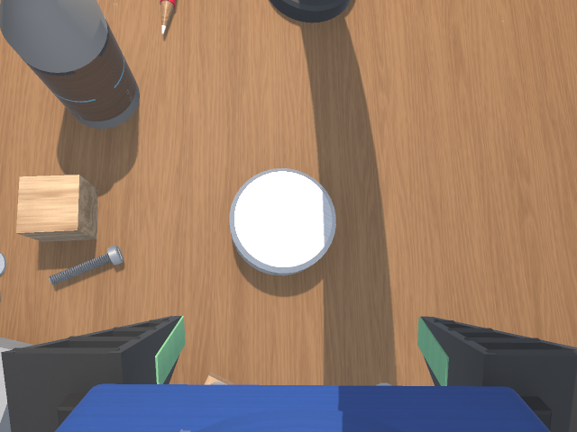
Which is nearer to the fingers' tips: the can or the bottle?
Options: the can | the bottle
the can
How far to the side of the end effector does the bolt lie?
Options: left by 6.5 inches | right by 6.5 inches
left by 6.5 inches
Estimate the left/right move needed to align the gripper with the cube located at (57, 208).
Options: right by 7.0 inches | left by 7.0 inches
left by 7.0 inches
